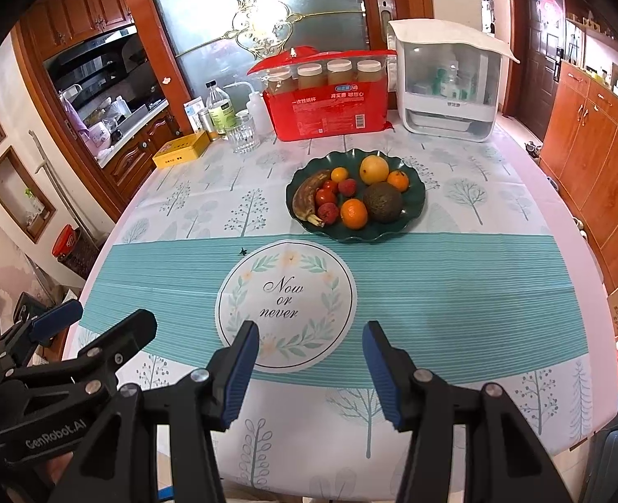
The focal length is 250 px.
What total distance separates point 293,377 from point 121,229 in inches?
23.50

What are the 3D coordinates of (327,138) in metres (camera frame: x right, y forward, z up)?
(0.046, 0.584, 0.281)

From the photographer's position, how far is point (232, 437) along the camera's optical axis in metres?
0.23

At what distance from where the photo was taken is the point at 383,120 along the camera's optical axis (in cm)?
55.4

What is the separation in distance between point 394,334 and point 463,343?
0.304 feet

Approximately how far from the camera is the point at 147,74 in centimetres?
146.0

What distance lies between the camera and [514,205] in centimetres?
36.3

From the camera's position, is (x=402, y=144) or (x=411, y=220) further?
(x=402, y=144)

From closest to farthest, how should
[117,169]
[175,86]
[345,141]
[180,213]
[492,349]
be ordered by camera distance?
[492,349] → [180,213] → [345,141] → [175,86] → [117,169]

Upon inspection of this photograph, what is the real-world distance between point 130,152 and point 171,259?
140.2 cm

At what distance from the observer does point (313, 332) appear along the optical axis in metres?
0.30

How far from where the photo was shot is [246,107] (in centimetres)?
67.5

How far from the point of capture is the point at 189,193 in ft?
1.81

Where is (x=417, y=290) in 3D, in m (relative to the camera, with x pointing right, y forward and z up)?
(0.145, 0.313, -0.051)

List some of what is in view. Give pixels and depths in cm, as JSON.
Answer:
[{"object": "large yellow fruit", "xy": [374, 169], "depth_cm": 40.1}, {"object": "dark avocado", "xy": [384, 202], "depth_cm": 34.4}, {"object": "orange", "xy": [354, 214], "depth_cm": 35.8}, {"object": "dark green plate", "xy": [417, 208], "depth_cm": 36.6}, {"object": "browned banana", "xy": [305, 198], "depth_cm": 39.3}]

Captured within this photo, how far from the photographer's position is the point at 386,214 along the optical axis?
351 millimetres

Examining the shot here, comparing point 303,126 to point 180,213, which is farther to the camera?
point 303,126

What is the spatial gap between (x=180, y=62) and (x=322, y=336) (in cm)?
89.9
